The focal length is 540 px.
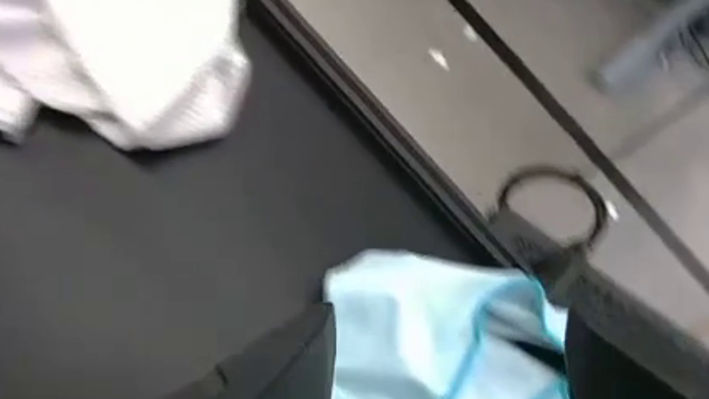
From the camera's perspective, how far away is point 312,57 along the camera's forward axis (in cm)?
43.9

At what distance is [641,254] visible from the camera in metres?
1.623

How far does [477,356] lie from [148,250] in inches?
8.85

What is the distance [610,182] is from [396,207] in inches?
59.67

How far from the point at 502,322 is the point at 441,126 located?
1246 millimetres

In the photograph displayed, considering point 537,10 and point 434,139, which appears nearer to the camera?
point 434,139

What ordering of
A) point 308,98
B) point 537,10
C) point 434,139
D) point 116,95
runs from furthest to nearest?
1. point 537,10
2. point 434,139
3. point 308,98
4. point 116,95

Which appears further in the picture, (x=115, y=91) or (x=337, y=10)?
(x=337, y=10)

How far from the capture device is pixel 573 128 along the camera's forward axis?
1736 mm

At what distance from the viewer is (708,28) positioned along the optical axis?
2160 millimetres

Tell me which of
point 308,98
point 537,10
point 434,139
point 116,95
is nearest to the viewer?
point 116,95

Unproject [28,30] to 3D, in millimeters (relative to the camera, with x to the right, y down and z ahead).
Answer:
(-199, -103, 355)

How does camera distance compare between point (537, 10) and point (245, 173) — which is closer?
point (245, 173)

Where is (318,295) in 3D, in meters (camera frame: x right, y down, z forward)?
(-0.024, 0.067, 0.376)

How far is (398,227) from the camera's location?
416 millimetres

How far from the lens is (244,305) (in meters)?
0.358

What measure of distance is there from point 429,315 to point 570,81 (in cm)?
170.8

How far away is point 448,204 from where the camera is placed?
42.5 centimetres

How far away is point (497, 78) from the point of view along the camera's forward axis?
1706 mm

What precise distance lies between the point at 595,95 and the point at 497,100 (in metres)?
0.428

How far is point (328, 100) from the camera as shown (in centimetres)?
44.1

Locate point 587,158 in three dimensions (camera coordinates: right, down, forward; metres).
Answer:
(0.765, -0.137, 1.704)

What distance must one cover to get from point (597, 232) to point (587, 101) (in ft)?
2.251
